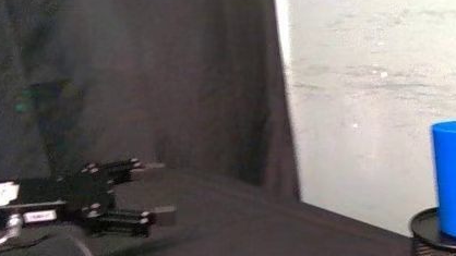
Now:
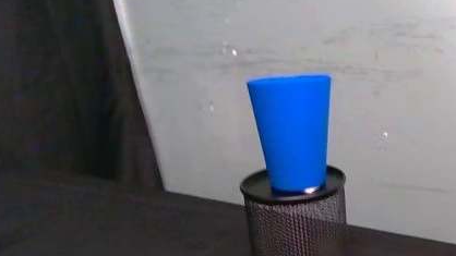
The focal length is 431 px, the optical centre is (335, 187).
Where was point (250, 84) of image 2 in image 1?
[433, 129]
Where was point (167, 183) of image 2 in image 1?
[304, 193]
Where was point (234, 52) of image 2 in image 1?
[383, 74]
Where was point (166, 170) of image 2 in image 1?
[304, 180]
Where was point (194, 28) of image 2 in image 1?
[348, 50]
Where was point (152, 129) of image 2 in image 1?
[296, 139]
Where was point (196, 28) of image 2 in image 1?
[350, 50]
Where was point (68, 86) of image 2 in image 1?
[233, 99]
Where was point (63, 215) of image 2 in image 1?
[227, 218]
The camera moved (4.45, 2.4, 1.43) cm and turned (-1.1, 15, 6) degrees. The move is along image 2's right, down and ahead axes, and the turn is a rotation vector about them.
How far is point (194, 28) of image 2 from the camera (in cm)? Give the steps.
Same point in image 1: (348, 50)
Lens distortion: small
Corrected for the turn = (348, 50) rotated by (1.1, -15, -6) degrees = (218, 42)
Parallax in x = 218 - 194 = 24 px
Pixels from centre = 218 - 335 = -117 px
Depth = (focal length * move right - pixels from centre * move ahead) / parallax = (431 * 4.45 - (-117) * 1.43) / 24 = (1917.95 - (-167.31)) / 24 = 2085.26 / 24 = 86.9 cm
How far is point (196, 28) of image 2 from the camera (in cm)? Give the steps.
Same point in image 1: (350, 50)
Lens distortion: small
Corrected for the turn = (350, 50) rotated by (1.1, -15, -6) degrees = (220, 42)
Parallax in x = 220 - 196 = 24 px
Pixels from centre = 220 - 335 = -115 px
Depth = (focal length * move right - pixels from centre * move ahead) / parallax = (431 * 4.45 - (-115) * 1.43) / 24 = (1917.95 - (-164.45)) / 24 = 2082.4 / 24 = 86.8 cm
